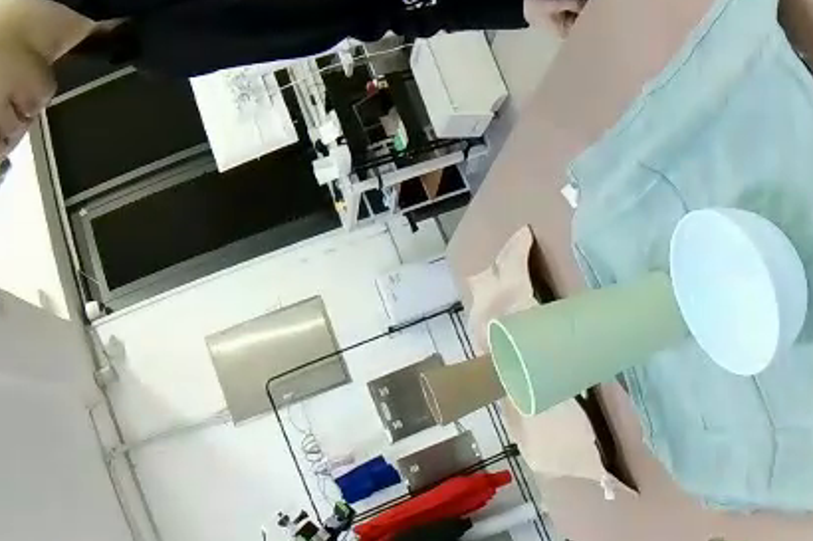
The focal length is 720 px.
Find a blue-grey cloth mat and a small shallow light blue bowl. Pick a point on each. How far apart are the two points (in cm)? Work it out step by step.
Blue-grey cloth mat: at (808, 431), depth ≈ 49.3 cm
Small shallow light blue bowl: at (740, 288), depth ≈ 42.5 cm
Gap across the image ≈ 12.3 cm
Depth gap = 49.3 − 42.5 = 6.8 cm
Distance = √(gap across the image² + depth gap²) = √(12.3² + 6.8²) = 14.1 cm
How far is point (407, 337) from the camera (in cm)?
460.4
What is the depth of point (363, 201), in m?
3.708
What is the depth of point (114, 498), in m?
3.782
